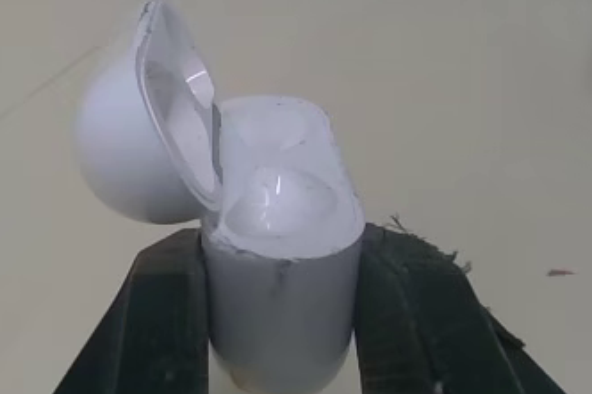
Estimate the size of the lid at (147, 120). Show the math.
True size ~ 2.9 cm
Edges: (144, 6), (150, 222)
Size in the image = sqrt((150 - 144)**2 + (222 - 6)**2) = 216 px
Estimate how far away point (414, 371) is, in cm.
6.7
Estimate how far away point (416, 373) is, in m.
0.067
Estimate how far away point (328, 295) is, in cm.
8.3
